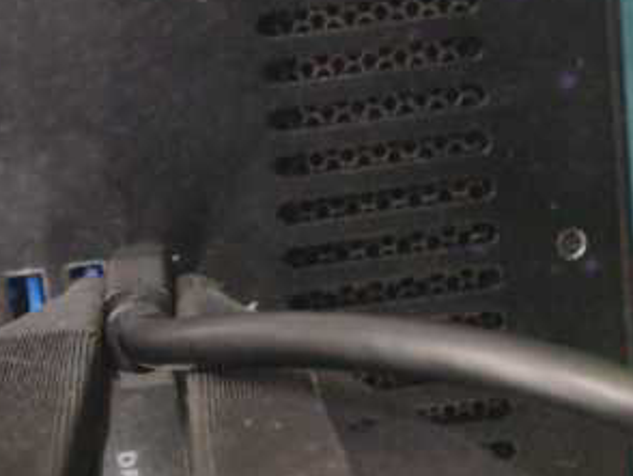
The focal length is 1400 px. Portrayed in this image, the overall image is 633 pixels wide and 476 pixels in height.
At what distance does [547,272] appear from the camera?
201mm

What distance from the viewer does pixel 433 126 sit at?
0.641ft

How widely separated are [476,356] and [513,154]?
0.080 meters

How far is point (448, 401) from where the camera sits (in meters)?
0.202

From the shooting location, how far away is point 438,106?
19.7cm

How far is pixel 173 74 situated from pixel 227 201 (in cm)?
1.9

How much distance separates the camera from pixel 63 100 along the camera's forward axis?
0.610ft

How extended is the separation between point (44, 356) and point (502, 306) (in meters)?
0.087

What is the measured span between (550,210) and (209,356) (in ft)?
0.269

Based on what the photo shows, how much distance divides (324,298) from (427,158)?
24 mm

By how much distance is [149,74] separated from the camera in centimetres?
18.7

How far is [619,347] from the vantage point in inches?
8.11

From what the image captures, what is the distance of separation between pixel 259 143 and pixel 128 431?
4.4 centimetres

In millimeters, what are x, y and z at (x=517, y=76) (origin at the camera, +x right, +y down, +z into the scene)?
(27, -22, 196)

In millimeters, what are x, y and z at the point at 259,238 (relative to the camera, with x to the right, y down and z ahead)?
(-8, 0, 194)

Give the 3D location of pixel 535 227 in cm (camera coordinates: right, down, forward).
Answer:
(3.0, -0.1, 20.0)

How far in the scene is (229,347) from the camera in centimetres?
13.0

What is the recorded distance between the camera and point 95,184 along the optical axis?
0.189 m
